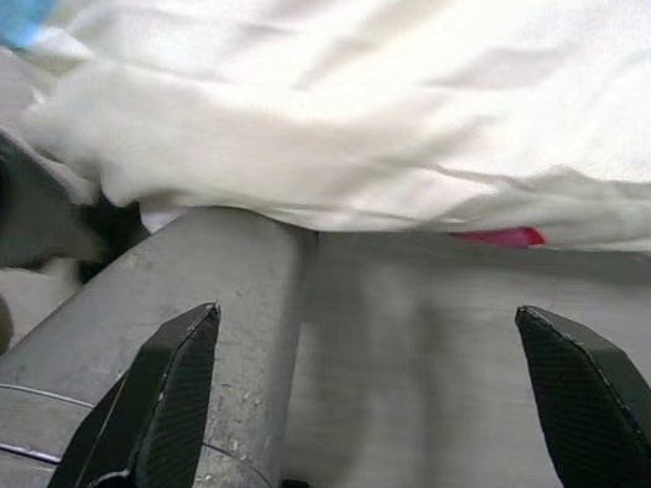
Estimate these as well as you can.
Depth estimate for point column 206, row 30, please. A rough figure will do. Say it as you would aloud.
Answer:
eighteen centimetres
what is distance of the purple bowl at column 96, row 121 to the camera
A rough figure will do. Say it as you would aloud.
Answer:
not in this picture
Locate the overhanging blanket with one point.
Answer:
column 402, row 103
